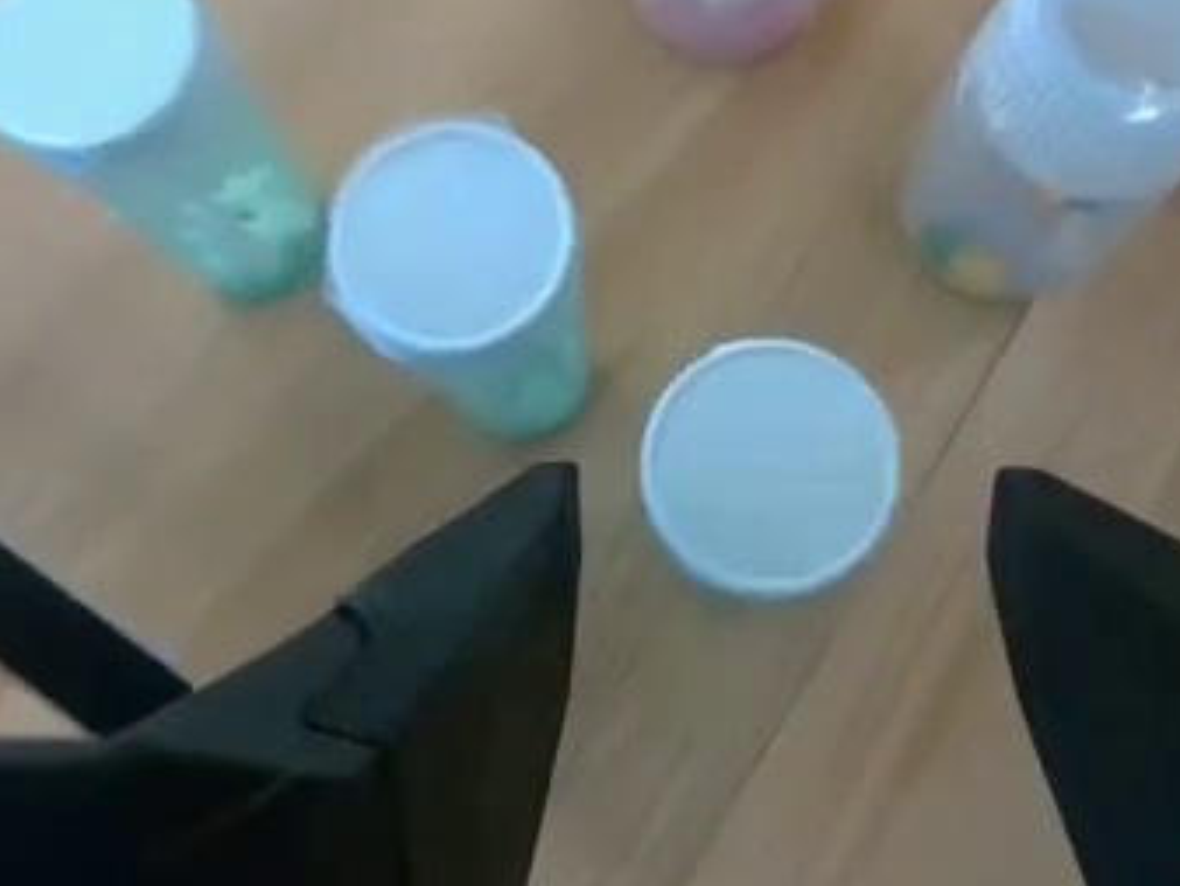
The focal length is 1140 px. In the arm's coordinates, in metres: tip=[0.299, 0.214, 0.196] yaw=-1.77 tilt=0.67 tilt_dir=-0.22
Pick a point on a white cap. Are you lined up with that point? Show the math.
White cap: pixel (772, 439)
Where the gripper would land if lowered vertically: (804, 530)
Gap right in the picture ≈ -0.003 m
Gap up in the picture ≈ 0.010 m
Picture right, in the arm's axes = (cos(yaw), sin(yaw)) = (cos(-1.77), sin(-1.77)) = (-0.198, -0.980)
Picture up, in the arm's axes = (-sin(yaw), cos(yaw)) = (0.980, -0.198)
Move = gap right × picture right + gap up × picture up = -0.003 × (-0.198, -0.980) + 0.010 × (0.980, -0.198) = (0.010, 0.001) m
Goal = tip + move = (0.299, 0.214) + (0.010, 0.001) = (0.309, 0.215) m
Distance to move = √(0.010² + 0.001²) = 0.010 m
Lined up (within 0.02 m)? 0.010 < 0.02, so yes
